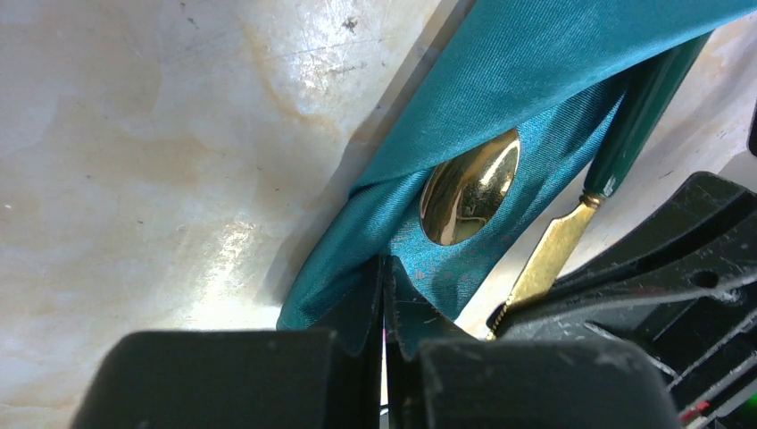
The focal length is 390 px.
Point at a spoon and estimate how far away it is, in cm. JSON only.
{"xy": [469, 183], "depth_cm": 12.6}
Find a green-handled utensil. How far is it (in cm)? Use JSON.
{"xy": [661, 71], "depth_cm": 11.9}
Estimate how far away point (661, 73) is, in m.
0.12
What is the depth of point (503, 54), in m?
0.10
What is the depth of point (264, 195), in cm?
11.0
